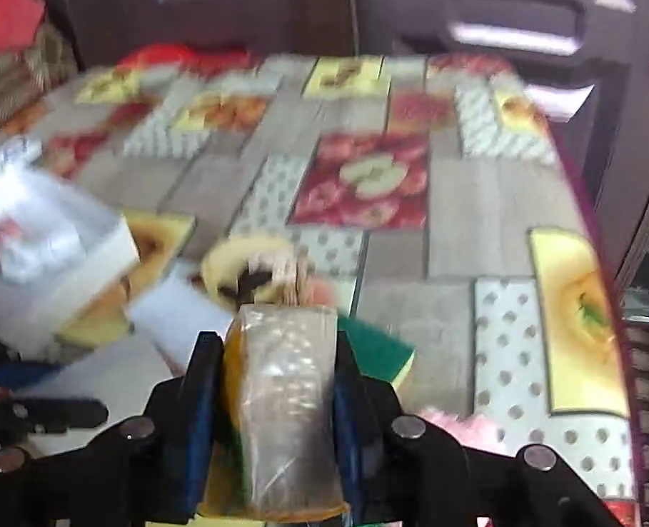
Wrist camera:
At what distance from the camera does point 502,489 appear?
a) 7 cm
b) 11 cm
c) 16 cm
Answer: a)
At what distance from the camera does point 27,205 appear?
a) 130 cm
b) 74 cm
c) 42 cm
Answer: c)
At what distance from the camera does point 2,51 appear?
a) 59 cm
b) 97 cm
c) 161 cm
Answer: a)
